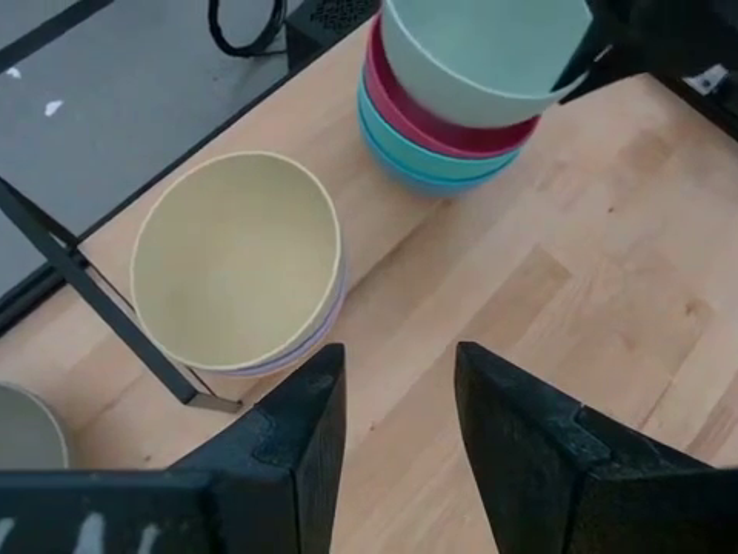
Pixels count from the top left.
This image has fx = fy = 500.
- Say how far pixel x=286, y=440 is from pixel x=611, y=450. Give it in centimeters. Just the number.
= 4.0
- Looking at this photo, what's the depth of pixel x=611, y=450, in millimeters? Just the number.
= 61
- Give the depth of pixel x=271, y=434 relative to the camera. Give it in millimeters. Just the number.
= 64
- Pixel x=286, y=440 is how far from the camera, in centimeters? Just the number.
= 6.3
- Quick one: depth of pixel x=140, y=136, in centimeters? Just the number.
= 142.6
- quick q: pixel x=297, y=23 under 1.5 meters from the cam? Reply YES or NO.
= YES
